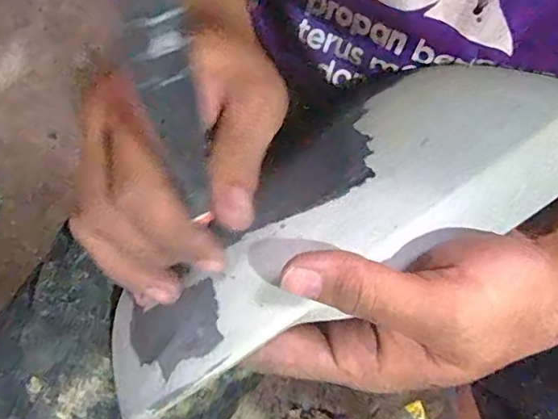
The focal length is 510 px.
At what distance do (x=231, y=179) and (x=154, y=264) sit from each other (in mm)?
47

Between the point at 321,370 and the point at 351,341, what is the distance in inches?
0.69

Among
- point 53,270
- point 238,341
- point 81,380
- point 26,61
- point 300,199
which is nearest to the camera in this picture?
point 238,341

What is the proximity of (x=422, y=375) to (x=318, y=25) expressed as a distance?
0.209 meters

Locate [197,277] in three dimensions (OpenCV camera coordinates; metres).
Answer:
(-0.036, 0.029, 0.227)

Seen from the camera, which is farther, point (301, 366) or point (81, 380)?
point (81, 380)

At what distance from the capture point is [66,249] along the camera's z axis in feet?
0.985

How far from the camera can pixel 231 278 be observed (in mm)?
221

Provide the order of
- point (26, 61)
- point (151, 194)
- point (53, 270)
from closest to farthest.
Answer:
point (151, 194) < point (53, 270) < point (26, 61)

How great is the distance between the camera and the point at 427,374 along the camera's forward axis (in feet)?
0.680

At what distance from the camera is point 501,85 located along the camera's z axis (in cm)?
25.9

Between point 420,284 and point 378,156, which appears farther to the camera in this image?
point 378,156

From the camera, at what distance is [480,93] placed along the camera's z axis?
0.843 ft

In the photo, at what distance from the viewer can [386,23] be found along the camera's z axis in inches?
11.28

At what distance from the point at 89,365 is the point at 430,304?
0.174 meters

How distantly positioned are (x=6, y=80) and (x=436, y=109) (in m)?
0.749

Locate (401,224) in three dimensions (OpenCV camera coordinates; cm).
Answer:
(5.3, 0.6, 21.9)

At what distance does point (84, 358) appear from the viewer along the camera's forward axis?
0.265 m

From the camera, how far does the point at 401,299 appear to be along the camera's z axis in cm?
19.1

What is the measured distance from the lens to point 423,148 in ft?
0.783

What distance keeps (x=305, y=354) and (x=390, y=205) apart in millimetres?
73

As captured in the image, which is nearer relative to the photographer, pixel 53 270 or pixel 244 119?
pixel 244 119

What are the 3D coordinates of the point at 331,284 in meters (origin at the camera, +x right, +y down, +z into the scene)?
(0.020, 0.028, 0.197)
